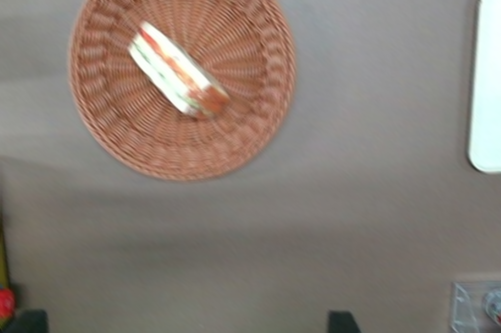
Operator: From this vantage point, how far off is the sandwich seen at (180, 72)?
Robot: Around 558 mm.
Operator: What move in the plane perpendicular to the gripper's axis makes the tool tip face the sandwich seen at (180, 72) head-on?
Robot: Approximately 40 mm to the left and 97 mm up.
